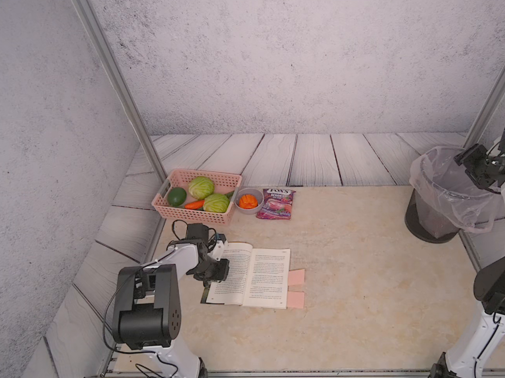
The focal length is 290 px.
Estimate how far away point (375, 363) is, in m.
0.804
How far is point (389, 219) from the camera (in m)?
1.126
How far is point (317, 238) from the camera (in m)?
1.076
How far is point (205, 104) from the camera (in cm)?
99.4
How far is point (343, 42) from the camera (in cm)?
85.3
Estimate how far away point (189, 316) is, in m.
0.888
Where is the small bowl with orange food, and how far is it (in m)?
(248, 200), 1.102 m
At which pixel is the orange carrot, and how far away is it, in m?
(194, 204), 1.144 m
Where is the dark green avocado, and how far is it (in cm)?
(176, 195), 115.8 cm
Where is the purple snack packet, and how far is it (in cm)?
(276, 204), 114.8 cm
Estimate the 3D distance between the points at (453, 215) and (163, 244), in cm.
97.7
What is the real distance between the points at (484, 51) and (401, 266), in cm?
70.1
